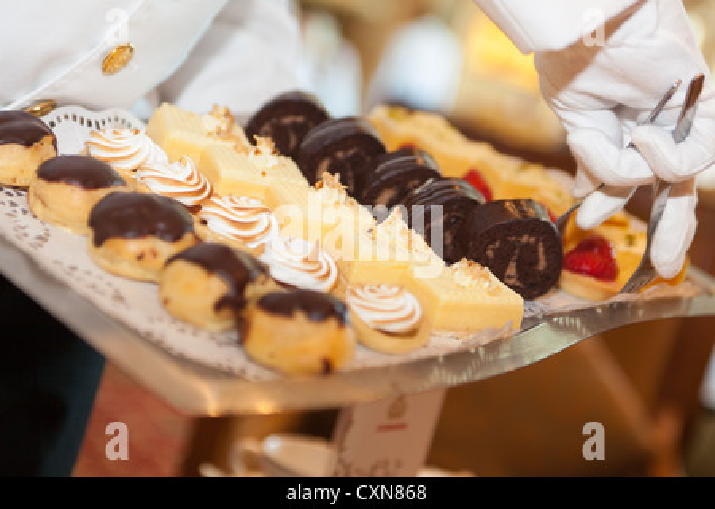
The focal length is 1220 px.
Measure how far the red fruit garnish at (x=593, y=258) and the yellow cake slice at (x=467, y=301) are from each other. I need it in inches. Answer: Estimated: 5.1 in.
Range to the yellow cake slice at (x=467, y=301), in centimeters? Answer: It's about 51.4 cm away.
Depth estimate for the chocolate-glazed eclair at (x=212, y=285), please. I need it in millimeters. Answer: That's 462 mm.
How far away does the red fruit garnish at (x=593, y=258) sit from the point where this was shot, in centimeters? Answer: The red fruit garnish at (x=593, y=258) sits about 62.0 cm away.
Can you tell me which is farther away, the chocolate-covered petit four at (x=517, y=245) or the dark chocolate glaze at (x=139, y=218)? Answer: The chocolate-covered petit four is more distant.
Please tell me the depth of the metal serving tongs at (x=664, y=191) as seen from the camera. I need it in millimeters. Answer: It's roughly 561 mm from the lens.
